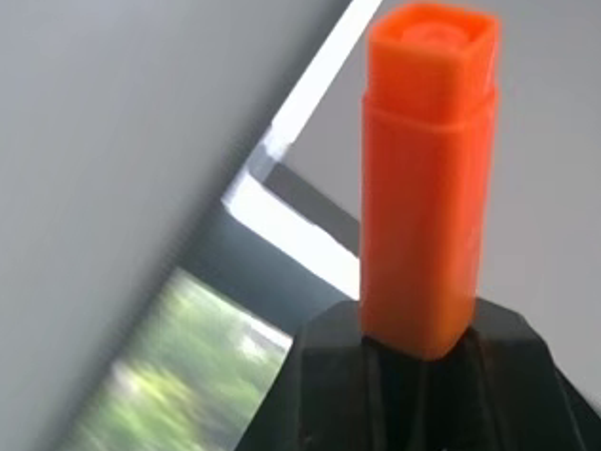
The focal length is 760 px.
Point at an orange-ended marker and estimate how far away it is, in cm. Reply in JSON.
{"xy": [432, 52], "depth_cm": 6.5}
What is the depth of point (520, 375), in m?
0.077
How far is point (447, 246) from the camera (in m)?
0.074
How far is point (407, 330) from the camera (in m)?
0.080
